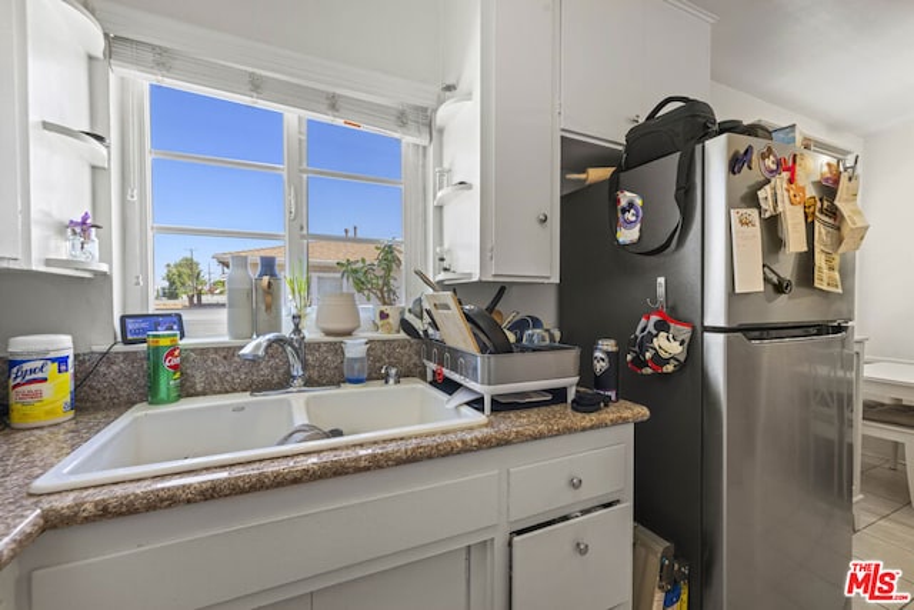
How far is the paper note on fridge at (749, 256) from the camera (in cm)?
105.6
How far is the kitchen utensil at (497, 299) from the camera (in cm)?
131.7
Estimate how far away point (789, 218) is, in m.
1.13
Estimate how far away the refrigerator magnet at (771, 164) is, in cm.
110.7
